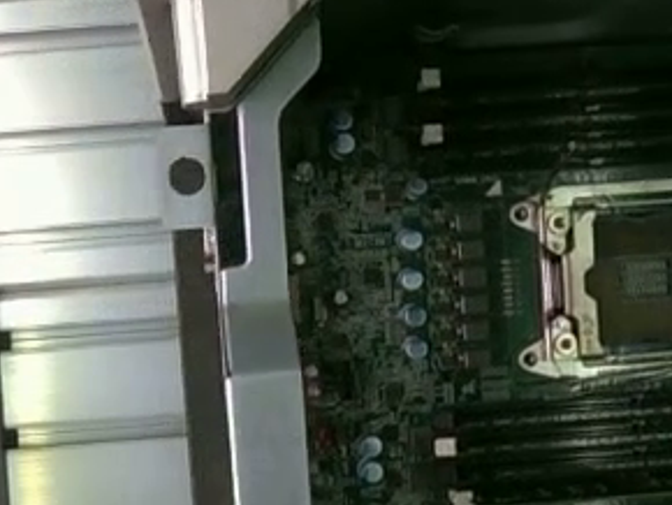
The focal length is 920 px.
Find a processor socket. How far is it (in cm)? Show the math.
Location: (645, 258)
Endpoints: (638, 182), (648, 369)
Apparent size = √((648 - 638)² + (369 - 182)²) = 187 px
Real size ≈ 7.2 cm
Distance = focal length × real size / apparent size = 920 × 7.2 / 187 = 35.4 cm
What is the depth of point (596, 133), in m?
0.348
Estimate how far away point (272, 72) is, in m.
0.215
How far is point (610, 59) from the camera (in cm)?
34.7
